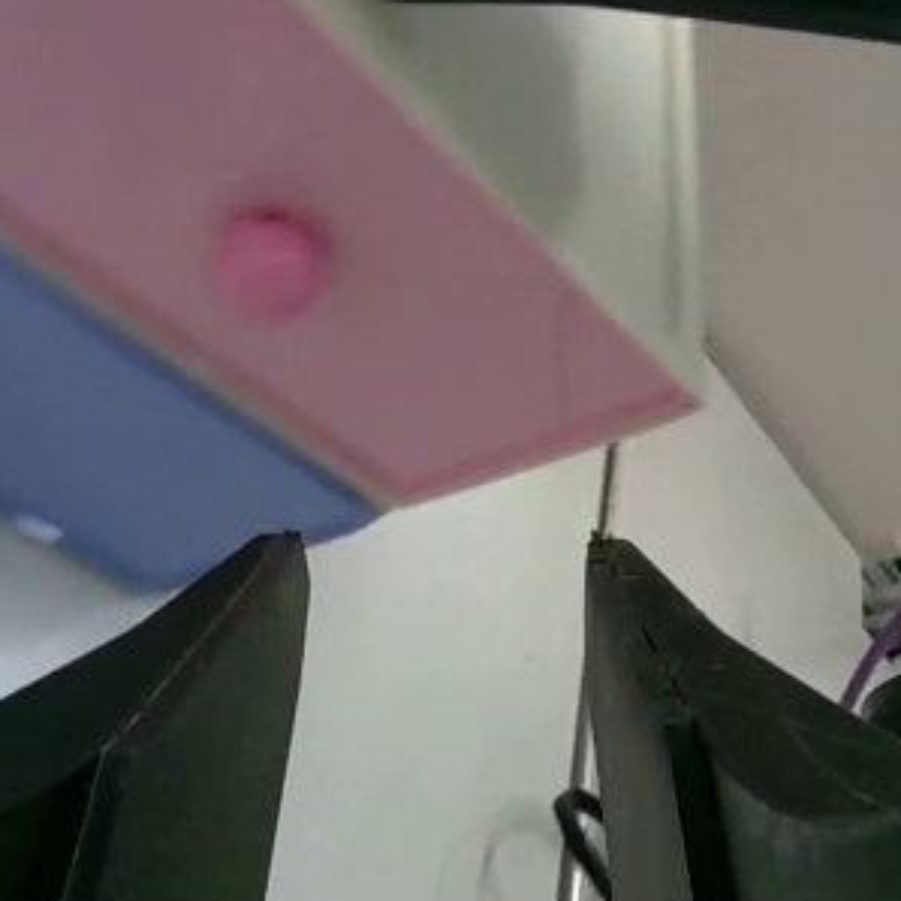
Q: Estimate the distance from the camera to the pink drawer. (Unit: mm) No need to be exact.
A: 168mm.
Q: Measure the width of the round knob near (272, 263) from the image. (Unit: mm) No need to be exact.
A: 18mm.
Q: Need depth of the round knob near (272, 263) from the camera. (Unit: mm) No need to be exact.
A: 200mm.
